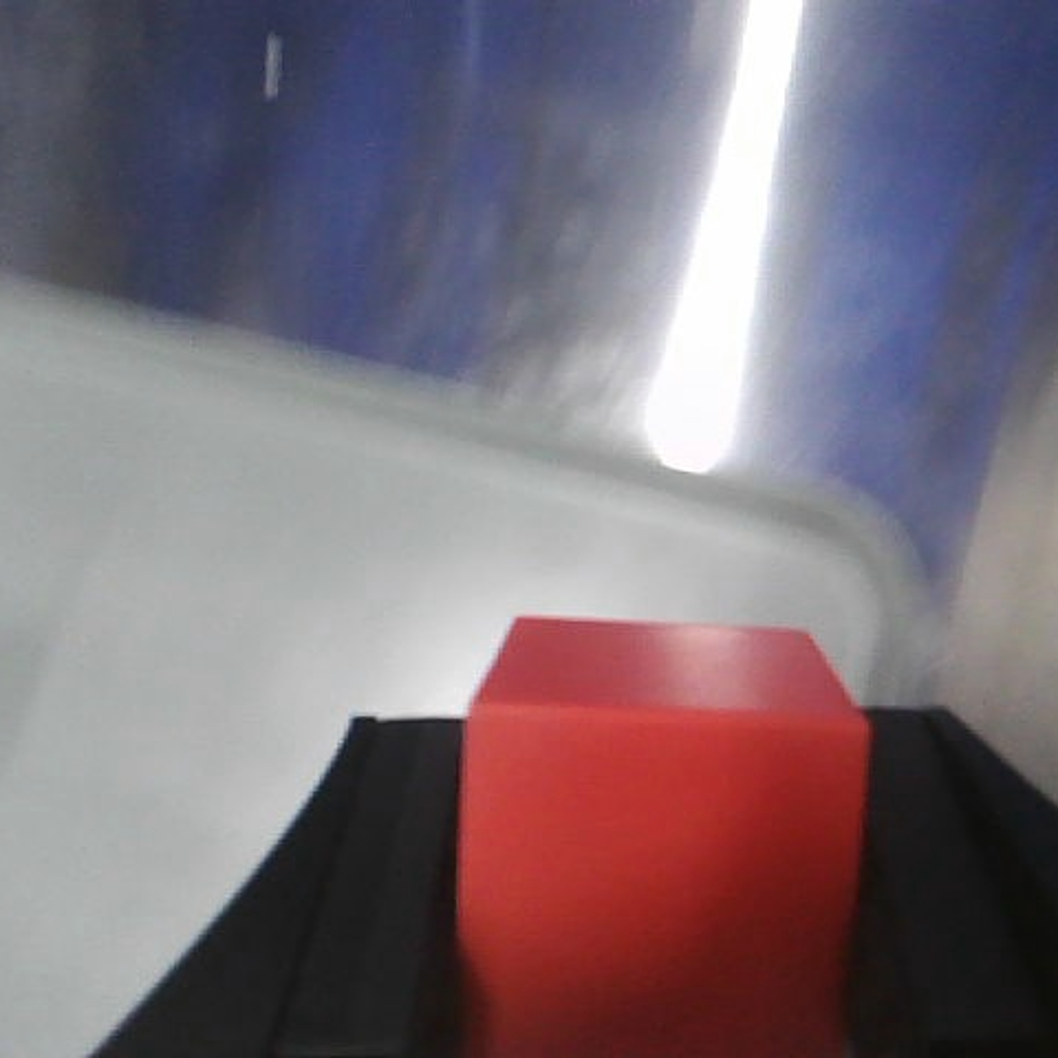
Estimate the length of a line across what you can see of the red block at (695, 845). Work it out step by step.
Real size ≈ 3.2 cm
Opposite edges: (461, 836), (860, 852)
Size in the image = √((860 − 461)² + (852 − 836)²) = 399 px
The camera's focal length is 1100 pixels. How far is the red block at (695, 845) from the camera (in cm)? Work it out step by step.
Depth = focal length × real size ÷ size in the image = 1100 × 3.2 ÷ 399 = 8.8 cm
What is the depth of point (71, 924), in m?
0.273
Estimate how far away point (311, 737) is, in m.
0.279
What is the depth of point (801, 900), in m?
0.090
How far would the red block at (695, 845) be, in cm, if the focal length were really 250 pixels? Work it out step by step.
Depth = focal length × real size ÷ size in the image = 250 × 3.2 ÷ 399 = 2.0 cm
